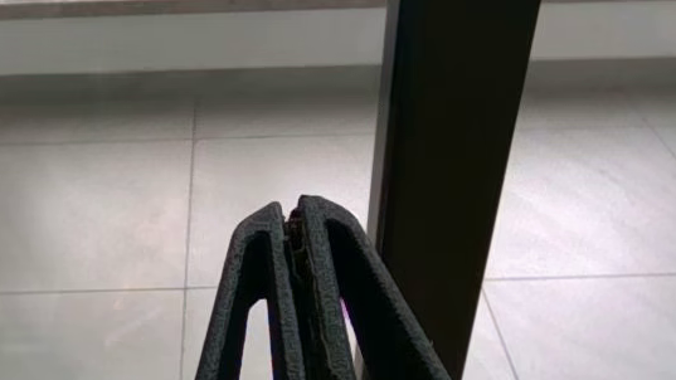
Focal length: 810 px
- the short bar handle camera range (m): Short bar handle not found.
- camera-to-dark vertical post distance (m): 0.57
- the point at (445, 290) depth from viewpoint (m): 0.71
